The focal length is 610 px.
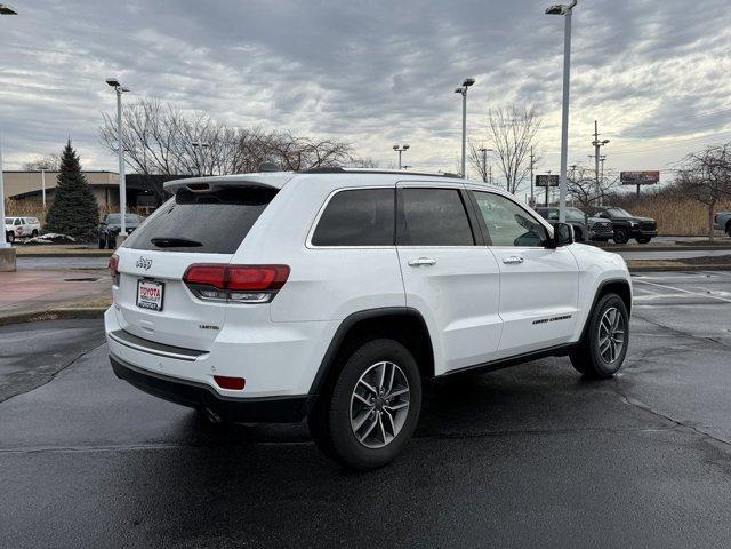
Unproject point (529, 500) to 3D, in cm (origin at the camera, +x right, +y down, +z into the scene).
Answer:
(92, 127, 345)

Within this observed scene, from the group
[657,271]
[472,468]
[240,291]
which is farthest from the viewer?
[657,271]

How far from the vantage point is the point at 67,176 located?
144 feet

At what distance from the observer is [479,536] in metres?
3.06

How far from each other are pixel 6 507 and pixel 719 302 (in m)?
11.5

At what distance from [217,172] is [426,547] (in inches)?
1472

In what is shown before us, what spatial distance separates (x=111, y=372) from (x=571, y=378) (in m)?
4.62

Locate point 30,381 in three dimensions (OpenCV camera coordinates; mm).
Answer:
(-3242, 1033, 5906)

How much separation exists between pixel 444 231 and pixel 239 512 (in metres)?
2.27

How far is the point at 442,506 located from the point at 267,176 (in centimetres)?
216

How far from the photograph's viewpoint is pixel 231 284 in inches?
128

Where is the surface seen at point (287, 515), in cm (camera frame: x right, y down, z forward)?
(-42, 130, 329)

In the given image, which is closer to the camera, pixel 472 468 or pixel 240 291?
pixel 240 291

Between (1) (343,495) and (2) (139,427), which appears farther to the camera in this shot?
(2) (139,427)

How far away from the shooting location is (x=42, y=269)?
1770cm

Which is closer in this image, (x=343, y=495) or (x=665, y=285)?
(x=343, y=495)

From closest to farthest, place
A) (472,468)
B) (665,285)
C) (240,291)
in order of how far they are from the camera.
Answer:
(240,291)
(472,468)
(665,285)

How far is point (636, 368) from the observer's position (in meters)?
6.36

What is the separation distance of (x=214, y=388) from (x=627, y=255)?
2171cm

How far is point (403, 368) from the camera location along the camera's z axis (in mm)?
3943

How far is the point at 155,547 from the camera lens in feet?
9.76

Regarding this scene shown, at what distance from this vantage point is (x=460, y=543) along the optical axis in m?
3.01

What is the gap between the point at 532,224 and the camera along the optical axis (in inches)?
202
